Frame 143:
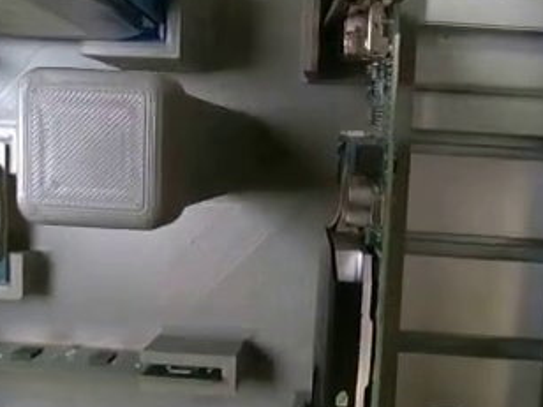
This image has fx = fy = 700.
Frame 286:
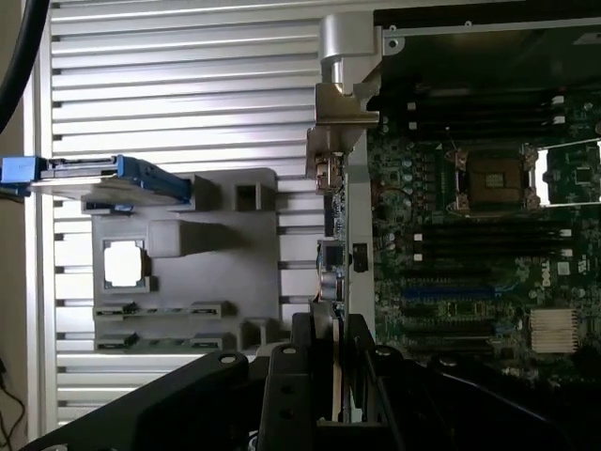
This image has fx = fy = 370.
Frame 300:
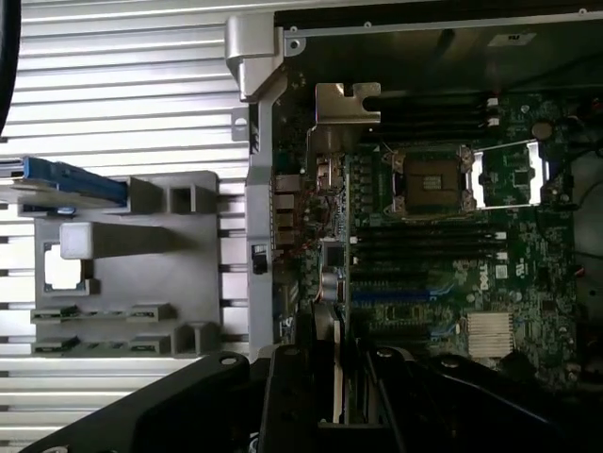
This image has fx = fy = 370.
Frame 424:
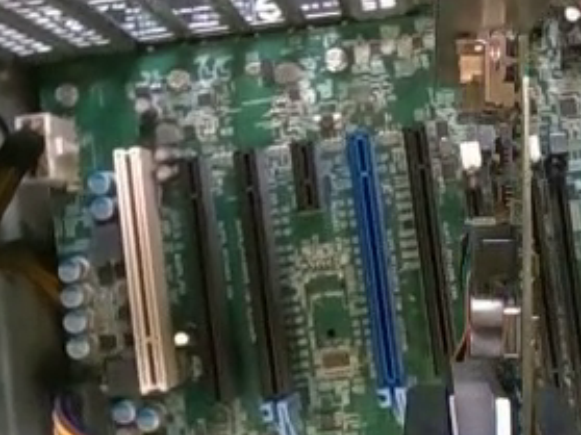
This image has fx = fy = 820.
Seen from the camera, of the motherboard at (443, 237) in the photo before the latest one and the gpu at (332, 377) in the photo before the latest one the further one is the motherboard.
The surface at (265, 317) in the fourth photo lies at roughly 29.6 centimetres from the camera.
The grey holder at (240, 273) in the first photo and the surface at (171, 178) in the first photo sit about 14.0 centimetres from each other.
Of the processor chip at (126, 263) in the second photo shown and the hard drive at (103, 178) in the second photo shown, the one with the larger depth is the processor chip.
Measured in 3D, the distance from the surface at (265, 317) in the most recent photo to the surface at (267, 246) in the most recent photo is 2.5 centimetres.
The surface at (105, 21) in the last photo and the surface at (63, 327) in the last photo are 11.9 centimetres apart.
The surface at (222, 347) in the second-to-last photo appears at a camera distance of 41.9 centimetres.
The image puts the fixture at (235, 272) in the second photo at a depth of 41.8 centimetres.
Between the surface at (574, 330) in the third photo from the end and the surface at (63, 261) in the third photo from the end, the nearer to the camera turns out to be the surface at (574, 330) in the third photo from the end.
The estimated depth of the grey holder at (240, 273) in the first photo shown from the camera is 26.8 centimetres.
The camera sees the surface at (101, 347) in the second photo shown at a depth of 40.0 centimetres.
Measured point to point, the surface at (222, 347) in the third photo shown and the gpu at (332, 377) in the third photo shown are 31.1 centimetres apart.
